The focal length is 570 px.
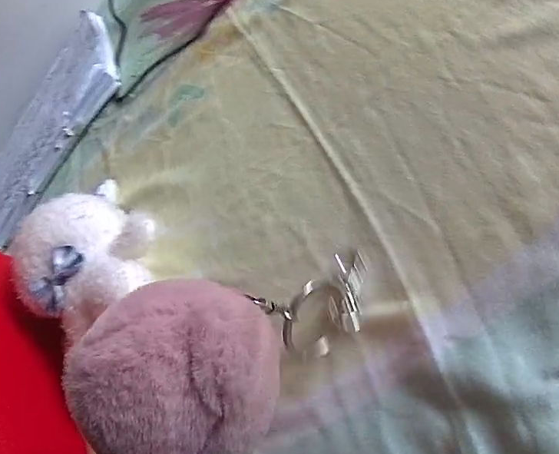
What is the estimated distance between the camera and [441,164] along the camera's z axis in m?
0.21

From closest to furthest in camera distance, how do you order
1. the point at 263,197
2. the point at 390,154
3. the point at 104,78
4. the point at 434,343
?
the point at 434,343
the point at 390,154
the point at 263,197
the point at 104,78

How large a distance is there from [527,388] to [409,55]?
156 millimetres

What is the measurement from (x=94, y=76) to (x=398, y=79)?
340 mm

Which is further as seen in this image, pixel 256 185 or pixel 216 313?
pixel 256 185

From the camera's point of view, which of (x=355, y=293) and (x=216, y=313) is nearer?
(x=216, y=313)

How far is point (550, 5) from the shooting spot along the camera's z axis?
202 mm

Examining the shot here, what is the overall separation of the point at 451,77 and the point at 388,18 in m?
0.06

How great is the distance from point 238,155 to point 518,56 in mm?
163

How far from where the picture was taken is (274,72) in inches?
12.74

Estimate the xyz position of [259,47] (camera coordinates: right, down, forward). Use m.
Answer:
(-0.009, -0.112, 0.347)

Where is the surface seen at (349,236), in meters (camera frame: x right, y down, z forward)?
(0.029, 0.003, 0.232)

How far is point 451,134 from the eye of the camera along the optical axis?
0.21 metres

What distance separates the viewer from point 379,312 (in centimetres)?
20.6

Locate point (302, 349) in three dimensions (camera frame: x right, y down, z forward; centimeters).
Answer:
(1.0, 4.8, 22.5)

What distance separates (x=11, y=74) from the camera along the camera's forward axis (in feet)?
2.23

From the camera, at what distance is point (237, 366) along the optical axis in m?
0.14

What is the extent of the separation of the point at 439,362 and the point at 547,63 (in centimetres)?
11.8

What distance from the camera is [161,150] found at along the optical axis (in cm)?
38.3

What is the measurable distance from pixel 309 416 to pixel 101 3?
0.60m

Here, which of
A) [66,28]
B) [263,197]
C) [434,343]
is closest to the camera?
[434,343]

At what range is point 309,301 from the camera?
0.23 meters

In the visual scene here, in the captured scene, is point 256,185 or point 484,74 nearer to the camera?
point 484,74
